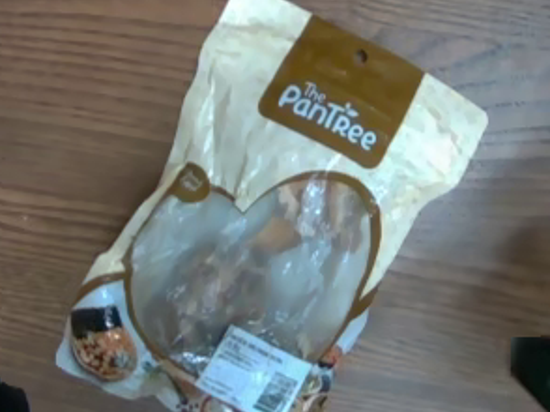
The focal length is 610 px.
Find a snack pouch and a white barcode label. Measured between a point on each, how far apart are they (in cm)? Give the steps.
Snack pouch: pixel (328, 137), depth ≈ 30.6 cm
White barcode label: pixel (253, 375), depth ≈ 30.8 cm
Offset across the image ≈ 12.6 cm
Depth offset = 30.8 − 30.6 = 0.2 cm
Distance = √(offset across the image² + depth offset²) = √(12.6² + 0.2²) = 12.6 cm
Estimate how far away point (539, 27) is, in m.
0.334
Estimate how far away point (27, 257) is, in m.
0.345
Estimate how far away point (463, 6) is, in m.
0.335
